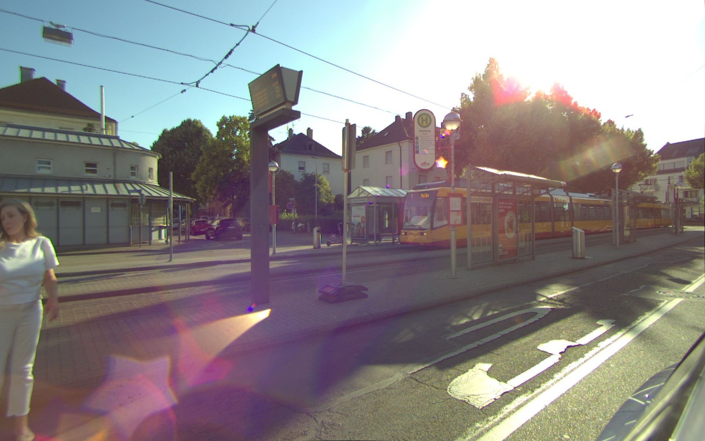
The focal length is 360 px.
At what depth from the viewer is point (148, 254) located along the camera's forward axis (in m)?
15.8

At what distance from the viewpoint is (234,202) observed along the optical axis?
44955 millimetres

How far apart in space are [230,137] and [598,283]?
41.8m

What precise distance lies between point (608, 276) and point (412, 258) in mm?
5652

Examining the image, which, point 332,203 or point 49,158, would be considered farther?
point 332,203

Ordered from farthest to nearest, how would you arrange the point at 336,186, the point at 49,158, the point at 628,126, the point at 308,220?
the point at 336,186 → the point at 628,126 → the point at 308,220 → the point at 49,158

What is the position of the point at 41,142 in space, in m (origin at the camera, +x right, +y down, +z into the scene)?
(-15.92, -3.70, 18.96)

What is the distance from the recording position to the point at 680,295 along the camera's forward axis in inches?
272

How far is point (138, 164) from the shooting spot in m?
21.9

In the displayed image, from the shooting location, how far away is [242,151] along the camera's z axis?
144 feet

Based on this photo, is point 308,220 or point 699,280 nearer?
point 699,280

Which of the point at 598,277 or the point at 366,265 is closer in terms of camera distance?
the point at 598,277

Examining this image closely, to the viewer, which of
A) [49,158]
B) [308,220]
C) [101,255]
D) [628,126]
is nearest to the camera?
[101,255]

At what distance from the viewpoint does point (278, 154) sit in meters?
54.0

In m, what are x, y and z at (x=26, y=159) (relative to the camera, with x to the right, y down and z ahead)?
(-16.38, -2.79, 18.56)

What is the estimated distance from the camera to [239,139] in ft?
146

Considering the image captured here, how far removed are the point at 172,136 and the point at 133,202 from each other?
156ft

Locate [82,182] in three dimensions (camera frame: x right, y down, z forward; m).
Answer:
(-14.17, -1.74, 19.45)

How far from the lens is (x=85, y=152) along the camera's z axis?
20.1 meters

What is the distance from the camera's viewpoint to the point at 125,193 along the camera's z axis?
760 inches

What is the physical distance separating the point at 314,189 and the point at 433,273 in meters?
40.5

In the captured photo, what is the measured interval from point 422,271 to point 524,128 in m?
22.6

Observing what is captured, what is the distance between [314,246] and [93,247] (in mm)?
11056
